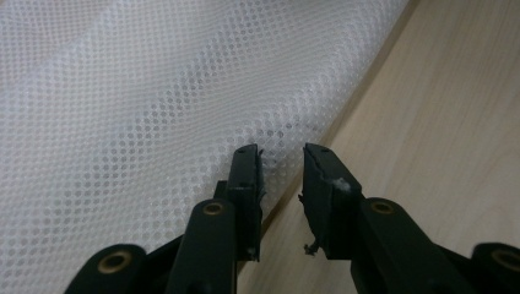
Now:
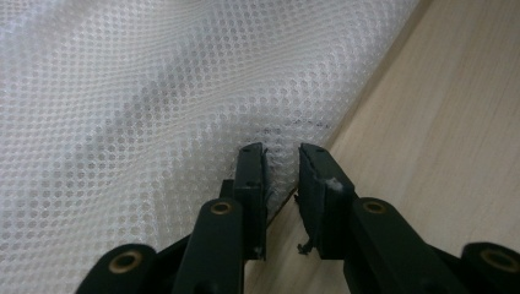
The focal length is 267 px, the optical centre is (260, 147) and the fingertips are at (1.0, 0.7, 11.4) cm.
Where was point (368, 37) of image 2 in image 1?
[352, 54]
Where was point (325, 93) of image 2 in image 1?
[319, 100]
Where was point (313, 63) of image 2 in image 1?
[307, 75]
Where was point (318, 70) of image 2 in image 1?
[311, 81]
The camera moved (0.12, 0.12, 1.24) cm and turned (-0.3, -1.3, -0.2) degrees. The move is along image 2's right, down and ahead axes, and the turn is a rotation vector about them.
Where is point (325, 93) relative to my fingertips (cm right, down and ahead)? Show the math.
In image 1: (319, 100)
Lens distortion: small
With the camera's turn undone = (319, 100) rotated by (0.3, 1.3, 0.2) degrees = (326, 99)
Disparity in y = 99 - 93 = 6 px, too small to triangulate
Estimated depth ≈ 10.4 cm
Right of the camera = (x - centre x) × depth / focal length = (325 - 260) × 10.4 / 267 = 2.5 cm
Down from the camera = (y - centre y) × depth / focal length = (93 - 147) × 10.4 / 267 = -2.1 cm
From the fingertips = (right, down, depth) - fingertips = (2.5, -2.1, 10.4) - (1.0, 0.7, 11.4) = (1.5, -2.8, -1.0) cm
If I closed now, would that point be between the fingertips? no
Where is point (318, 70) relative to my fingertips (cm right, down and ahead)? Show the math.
In image 1: (311, 81)
Lens distortion: small
With the camera's turn undone = (311, 81) rotated by (0.3, 1.3, 0.2) degrees = (318, 79)
Disparity in y = 79 - 70 = 9 px, too small to triangulate
Estimated depth ≈ 10.5 cm
Right of the camera = (x - centre x) × depth / focal length = (318 - 260) × 10.5 / 267 = 2.3 cm
Down from the camera = (y - centre y) × depth / focal length = (70 - 147) × 10.5 / 267 = -3.0 cm
From the fingertips = (right, down, depth) - fingertips = (2.3, -3.0, 10.5) - (1.0, 0.7, 11.4) = (1.3, -3.7, -0.9) cm
If I closed now, would that point be between the fingertips? no
